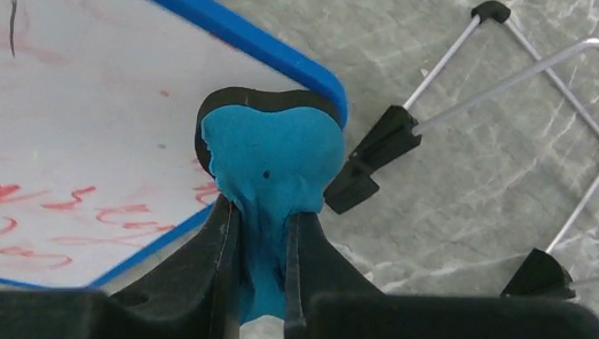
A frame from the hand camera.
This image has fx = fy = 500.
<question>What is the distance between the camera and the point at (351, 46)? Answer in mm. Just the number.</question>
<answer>299</answer>
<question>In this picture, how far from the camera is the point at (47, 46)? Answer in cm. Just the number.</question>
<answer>11.4</answer>
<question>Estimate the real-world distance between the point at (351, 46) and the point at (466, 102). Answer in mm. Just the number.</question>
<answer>80</answer>
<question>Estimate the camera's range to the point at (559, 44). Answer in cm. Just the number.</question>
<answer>34.4</answer>
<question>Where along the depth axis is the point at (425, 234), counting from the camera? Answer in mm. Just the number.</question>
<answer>328</answer>
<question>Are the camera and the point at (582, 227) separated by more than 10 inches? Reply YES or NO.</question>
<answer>YES.</answer>
